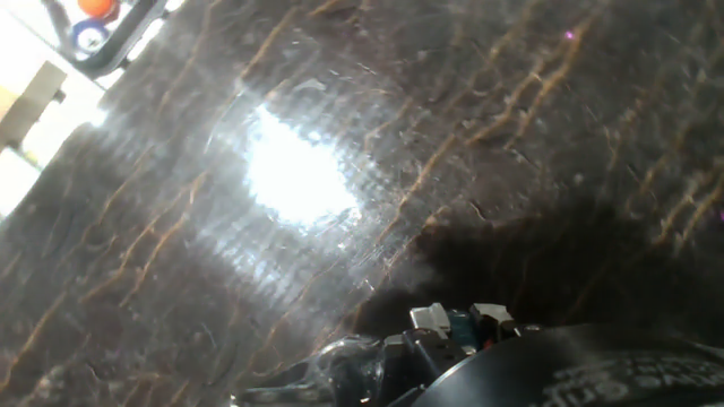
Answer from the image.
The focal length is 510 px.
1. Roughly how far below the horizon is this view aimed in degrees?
89
